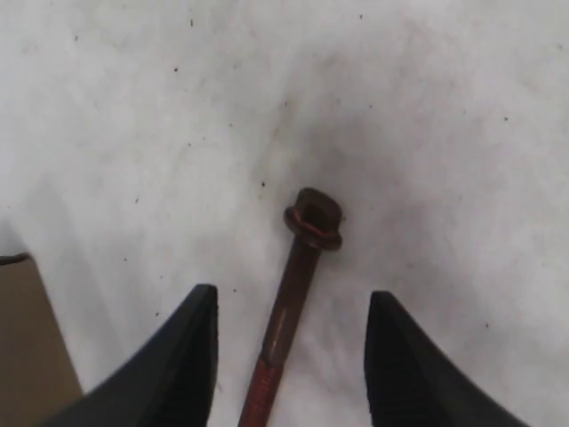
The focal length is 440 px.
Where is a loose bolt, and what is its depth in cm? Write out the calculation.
Position in the image: (286, 311)
Edges: (276, 395), (320, 192)
Size in pixels = sqrt((320 - 276)^2 + (395 - 192)^2) = 208 px
Real size ≈ 7.6 cm
Distance from the camera = focal length * real size / size in pixels = 440 * 7.6 / 208 = 16.1 cm
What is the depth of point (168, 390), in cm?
8.3
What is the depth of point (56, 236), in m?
0.181
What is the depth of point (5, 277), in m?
0.180
